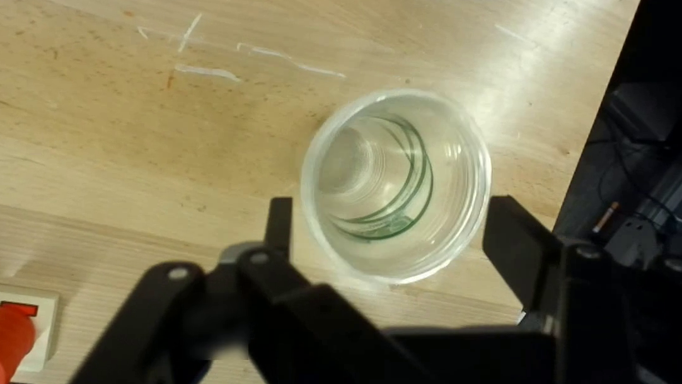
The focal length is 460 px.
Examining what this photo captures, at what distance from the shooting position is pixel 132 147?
0.300m

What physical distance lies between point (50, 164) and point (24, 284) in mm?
84

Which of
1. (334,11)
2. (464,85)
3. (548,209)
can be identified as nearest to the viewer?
(334,11)

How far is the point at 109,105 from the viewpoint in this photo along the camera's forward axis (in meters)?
0.290

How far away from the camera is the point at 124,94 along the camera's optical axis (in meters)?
0.292

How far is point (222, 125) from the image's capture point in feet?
1.027

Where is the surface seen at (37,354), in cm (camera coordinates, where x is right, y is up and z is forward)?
(-20.4, -10.9, 30.0)

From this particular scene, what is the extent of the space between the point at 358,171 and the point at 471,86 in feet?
0.372

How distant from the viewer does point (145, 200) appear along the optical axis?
309 millimetres

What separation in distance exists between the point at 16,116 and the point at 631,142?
5.832 ft

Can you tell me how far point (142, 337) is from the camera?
90 millimetres

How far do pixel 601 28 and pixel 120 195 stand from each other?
0.392 metres

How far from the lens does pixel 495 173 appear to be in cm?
38.6

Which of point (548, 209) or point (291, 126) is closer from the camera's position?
point (291, 126)

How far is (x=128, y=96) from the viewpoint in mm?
292

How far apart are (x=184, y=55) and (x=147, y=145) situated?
0.211 ft

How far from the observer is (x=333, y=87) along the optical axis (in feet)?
1.084

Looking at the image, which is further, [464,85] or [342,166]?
[464,85]

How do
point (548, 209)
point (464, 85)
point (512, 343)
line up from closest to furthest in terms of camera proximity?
point (512, 343)
point (464, 85)
point (548, 209)

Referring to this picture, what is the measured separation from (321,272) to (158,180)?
0.456 feet

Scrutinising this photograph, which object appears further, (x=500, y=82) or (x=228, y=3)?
(x=500, y=82)

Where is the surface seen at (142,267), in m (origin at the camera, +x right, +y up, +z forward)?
(-0.140, -0.053, 0.318)

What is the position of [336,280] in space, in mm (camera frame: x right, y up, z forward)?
(-3, -70, 363)
